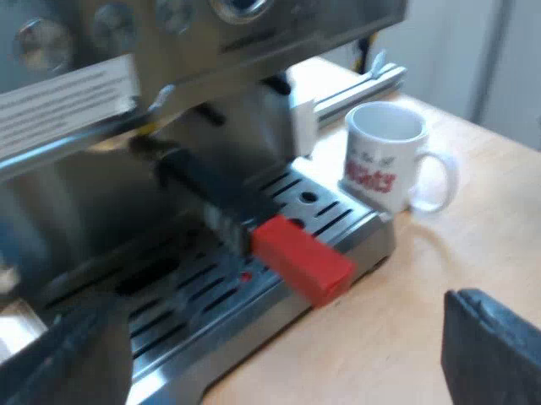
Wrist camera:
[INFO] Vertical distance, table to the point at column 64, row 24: 27.7 cm
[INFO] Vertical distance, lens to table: 34.8 cm
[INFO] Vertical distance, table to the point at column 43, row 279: 6.6 cm
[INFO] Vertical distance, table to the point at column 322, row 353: 0.0 cm
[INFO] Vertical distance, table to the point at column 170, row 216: 6.3 cm
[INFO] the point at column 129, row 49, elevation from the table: 26.1 cm
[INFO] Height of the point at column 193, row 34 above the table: 25.9 cm
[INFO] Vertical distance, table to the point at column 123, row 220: 8.2 cm
